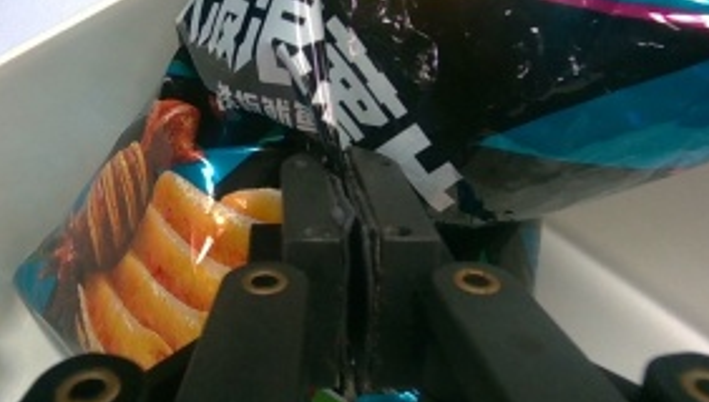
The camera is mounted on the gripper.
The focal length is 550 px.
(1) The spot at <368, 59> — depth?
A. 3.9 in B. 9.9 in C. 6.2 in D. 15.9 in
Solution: A.
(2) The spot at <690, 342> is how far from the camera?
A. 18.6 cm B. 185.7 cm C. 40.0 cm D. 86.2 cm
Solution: A.
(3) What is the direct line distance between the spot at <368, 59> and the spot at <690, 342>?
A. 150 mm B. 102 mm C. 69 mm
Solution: A.
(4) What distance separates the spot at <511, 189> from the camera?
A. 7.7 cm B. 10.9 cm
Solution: B.
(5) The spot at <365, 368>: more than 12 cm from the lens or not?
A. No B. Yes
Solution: A.
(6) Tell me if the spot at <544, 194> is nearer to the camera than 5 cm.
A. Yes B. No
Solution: B.
